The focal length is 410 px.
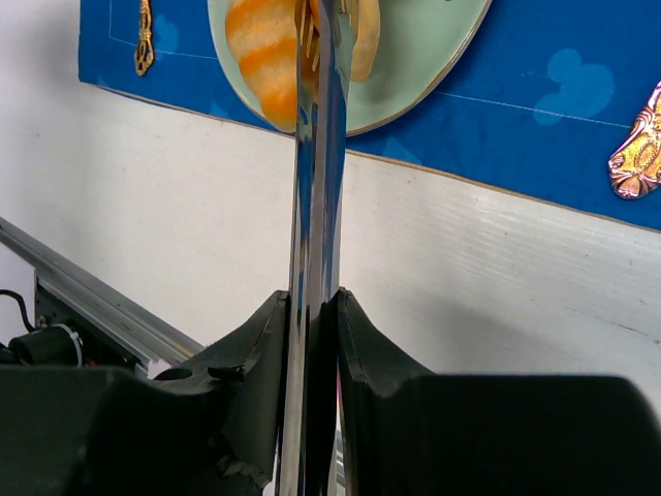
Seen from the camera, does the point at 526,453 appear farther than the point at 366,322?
No

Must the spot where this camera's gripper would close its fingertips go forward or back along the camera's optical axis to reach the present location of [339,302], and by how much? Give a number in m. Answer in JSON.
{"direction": "back", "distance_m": 0.022}

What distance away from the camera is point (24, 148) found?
0.498m

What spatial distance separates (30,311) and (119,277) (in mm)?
236

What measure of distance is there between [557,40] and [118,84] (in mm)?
363

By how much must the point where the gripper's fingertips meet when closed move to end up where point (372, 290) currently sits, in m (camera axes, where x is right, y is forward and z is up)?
(0.035, 0.126, -0.008)

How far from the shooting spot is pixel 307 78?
12.8 cm

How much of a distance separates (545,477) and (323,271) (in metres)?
0.100

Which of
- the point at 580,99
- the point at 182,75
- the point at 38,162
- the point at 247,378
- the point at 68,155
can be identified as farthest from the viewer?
the point at 38,162

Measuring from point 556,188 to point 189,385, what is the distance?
0.679 ft

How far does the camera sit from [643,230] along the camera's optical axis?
7.60 inches

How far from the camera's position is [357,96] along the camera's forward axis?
0.803ft

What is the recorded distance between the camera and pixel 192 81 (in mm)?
327

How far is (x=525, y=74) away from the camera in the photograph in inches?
8.10

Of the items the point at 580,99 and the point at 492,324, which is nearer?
the point at 580,99

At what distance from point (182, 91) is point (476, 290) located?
0.918 ft

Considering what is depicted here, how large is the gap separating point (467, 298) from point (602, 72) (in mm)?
133

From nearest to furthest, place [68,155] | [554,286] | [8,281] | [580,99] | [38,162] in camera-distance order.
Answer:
1. [580,99]
2. [554,286]
3. [68,155]
4. [38,162]
5. [8,281]

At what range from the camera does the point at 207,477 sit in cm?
6.3

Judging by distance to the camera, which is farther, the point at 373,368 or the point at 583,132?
the point at 583,132

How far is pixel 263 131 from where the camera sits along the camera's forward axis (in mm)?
301

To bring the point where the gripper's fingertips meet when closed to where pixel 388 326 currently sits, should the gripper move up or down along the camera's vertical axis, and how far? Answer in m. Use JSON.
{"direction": "down", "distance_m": 0.032}

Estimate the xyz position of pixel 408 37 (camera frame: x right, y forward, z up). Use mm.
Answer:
(44, 227, 123)

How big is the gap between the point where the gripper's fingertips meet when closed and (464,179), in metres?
0.131

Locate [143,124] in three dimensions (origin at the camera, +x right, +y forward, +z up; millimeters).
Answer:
(-174, 371, 120)

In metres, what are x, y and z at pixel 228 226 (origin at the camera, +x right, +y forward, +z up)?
(-0.085, 0.336, 0.023)

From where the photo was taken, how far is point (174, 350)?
1.324 feet
